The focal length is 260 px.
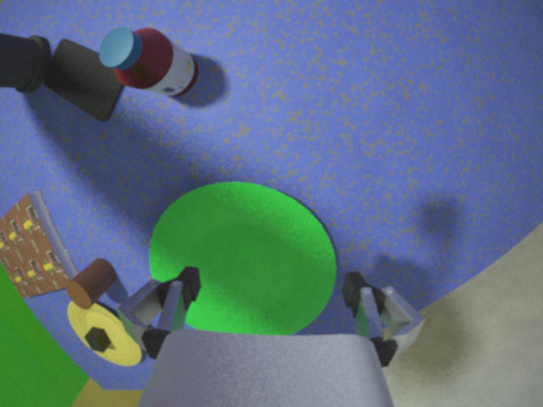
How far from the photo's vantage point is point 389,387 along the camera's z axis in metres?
0.411

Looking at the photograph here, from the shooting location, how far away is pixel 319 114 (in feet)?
0.806

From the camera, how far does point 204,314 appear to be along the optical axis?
311 mm

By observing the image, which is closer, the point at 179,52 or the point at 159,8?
the point at 179,52

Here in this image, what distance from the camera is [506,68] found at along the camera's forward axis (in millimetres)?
208

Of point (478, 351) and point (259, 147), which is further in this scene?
point (478, 351)

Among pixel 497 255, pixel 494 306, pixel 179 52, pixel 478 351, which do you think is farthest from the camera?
pixel 494 306

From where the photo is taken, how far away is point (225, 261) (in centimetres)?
29.2

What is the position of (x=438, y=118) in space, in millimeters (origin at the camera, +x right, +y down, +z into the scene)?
(191, -98, 239)

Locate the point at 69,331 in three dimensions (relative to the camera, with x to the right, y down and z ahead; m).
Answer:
(-0.422, 0.269, 0.369)

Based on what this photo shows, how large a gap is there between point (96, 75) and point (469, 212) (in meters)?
0.502

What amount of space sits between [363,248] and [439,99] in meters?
0.199

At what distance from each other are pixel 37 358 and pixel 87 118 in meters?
0.692

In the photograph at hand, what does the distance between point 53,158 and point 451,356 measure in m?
0.812

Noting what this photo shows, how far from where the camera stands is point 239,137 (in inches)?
10.06

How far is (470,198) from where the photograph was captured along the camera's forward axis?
0.264m

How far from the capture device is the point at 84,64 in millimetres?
223
